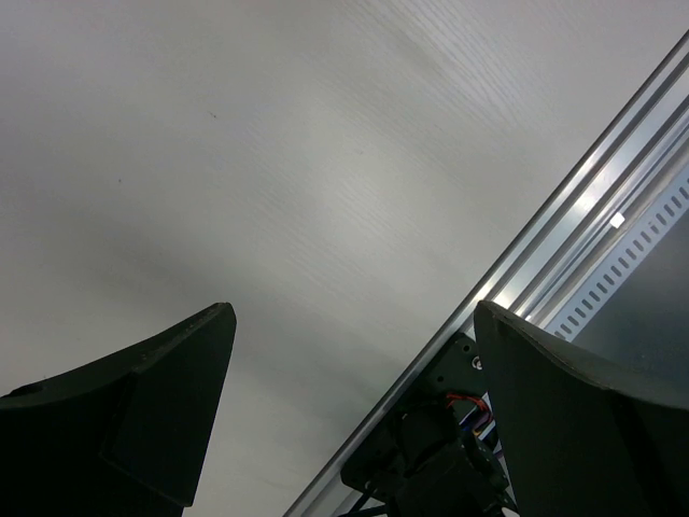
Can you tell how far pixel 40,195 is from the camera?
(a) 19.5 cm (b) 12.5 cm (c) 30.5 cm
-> (c) 30.5 cm
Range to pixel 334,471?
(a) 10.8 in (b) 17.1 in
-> (b) 17.1 in
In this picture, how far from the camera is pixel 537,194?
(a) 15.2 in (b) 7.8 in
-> (a) 15.2 in
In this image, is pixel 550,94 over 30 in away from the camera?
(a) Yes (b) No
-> (b) No
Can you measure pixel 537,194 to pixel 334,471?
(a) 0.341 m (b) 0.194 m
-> (a) 0.341 m
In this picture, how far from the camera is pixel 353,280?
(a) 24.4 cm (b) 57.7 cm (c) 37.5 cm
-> (c) 37.5 cm
